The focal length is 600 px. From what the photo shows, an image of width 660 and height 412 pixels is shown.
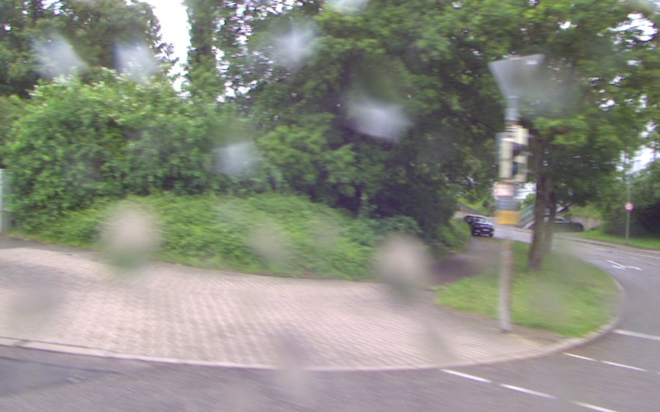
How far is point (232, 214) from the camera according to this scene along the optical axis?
13.4m

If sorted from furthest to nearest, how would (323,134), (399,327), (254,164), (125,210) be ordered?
(323,134), (254,164), (125,210), (399,327)

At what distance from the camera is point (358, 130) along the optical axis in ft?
64.6

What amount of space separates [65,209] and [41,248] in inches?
59.7

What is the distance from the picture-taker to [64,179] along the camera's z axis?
1360 cm

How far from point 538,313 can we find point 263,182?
24.0ft

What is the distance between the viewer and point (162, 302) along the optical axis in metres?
8.36

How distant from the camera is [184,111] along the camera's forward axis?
15800mm

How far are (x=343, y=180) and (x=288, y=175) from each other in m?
1.49

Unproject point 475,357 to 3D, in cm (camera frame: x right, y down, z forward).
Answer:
(182, 182, 746)

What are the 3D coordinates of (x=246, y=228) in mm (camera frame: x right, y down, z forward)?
(-1806, 455, 12999)

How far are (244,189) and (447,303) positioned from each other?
19.6 feet

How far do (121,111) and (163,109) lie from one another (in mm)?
986

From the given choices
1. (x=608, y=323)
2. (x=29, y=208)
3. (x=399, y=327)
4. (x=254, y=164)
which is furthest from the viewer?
(x=254, y=164)

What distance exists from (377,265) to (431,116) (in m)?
6.45

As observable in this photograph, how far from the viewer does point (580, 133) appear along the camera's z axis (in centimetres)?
1529

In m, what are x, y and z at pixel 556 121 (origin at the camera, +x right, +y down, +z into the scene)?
(5.88, -2.11, 15.73)

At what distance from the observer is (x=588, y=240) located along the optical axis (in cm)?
4869

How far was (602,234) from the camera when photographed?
5085 centimetres

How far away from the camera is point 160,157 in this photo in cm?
1406

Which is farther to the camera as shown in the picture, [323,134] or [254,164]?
[323,134]

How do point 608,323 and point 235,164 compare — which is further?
point 235,164
